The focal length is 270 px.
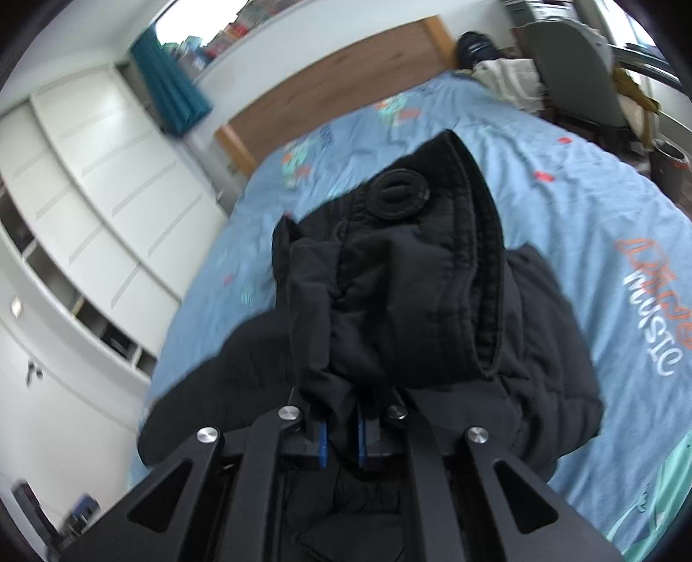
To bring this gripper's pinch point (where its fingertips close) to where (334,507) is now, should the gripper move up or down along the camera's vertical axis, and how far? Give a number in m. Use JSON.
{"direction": "down", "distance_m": 0.184}

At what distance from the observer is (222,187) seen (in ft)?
5.73

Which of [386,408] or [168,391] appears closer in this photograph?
[386,408]

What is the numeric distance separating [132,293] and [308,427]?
132.1cm

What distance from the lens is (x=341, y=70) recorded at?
42.95 inches

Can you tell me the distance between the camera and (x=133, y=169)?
1.01 metres

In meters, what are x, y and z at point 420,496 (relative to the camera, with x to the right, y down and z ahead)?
(0.017, 0.044, 0.043)

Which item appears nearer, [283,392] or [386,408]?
[386,408]

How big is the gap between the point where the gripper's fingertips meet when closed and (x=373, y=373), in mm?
53

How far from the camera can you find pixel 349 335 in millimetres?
82

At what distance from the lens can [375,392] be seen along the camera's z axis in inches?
3.41

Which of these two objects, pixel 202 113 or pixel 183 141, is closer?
pixel 202 113

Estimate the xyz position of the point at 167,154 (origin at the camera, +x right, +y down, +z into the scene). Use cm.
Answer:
(-111.0, -86.0, 124.5)

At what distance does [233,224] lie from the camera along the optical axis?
47.85 inches

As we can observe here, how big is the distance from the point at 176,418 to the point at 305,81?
1.63 metres

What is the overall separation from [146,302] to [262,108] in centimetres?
127.6

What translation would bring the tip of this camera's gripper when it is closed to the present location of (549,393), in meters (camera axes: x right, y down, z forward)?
(0.159, 0.043, 0.018)

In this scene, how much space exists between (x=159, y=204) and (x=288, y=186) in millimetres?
782

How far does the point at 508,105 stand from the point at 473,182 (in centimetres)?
115.1

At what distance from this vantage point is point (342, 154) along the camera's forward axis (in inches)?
40.26

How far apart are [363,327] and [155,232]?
4.826 ft

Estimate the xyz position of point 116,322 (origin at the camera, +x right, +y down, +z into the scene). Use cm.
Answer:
(-99.5, 14.0, 85.0)

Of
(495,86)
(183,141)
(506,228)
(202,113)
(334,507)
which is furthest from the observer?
(183,141)

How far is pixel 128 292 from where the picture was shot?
3.093ft

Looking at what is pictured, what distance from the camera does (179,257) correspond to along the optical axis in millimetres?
1247

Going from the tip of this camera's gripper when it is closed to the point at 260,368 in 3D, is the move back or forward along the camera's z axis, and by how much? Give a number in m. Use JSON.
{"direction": "forward", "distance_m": 0.263}

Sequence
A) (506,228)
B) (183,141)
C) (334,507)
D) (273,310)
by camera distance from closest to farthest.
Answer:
(334,507) < (506,228) < (273,310) < (183,141)
